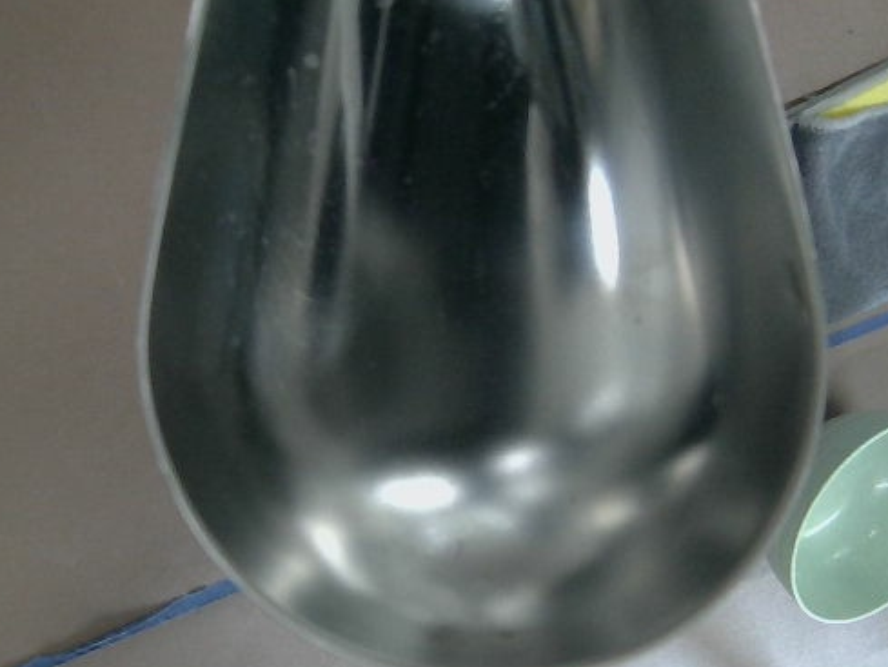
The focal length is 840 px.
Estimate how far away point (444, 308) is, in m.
0.146
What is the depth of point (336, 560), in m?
0.137
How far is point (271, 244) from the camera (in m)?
0.146
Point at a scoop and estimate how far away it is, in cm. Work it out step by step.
Location: (482, 344)
Opposite edges: (151, 417), (818, 417)
Apparent span = 818 − 151 = 667 px
Real span ≈ 11.8 cm
Distance from the camera = focal length × real span / apparent span = 840 × 11.8 / 667 = 14.9 cm
